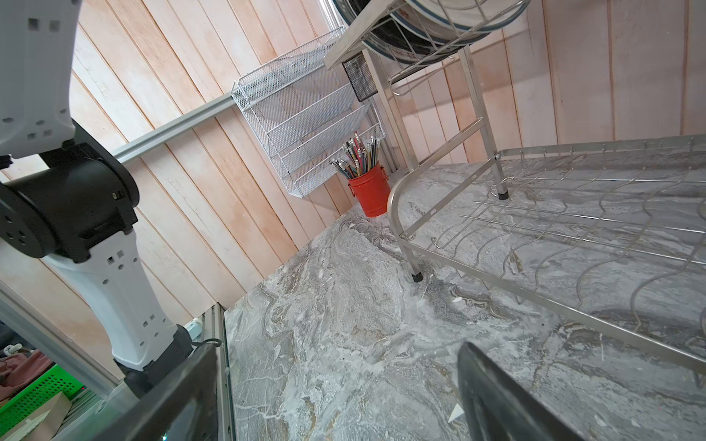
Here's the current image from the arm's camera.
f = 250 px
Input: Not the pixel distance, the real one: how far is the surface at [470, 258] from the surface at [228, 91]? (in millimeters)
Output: 698 millimeters
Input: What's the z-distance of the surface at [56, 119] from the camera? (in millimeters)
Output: 209 millimeters
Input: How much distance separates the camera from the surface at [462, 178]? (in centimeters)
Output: 59.9 centimeters
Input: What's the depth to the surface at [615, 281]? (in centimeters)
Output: 26.2 centimeters
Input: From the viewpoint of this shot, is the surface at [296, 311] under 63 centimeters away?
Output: yes
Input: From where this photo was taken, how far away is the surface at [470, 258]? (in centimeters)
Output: 38.4 centimeters
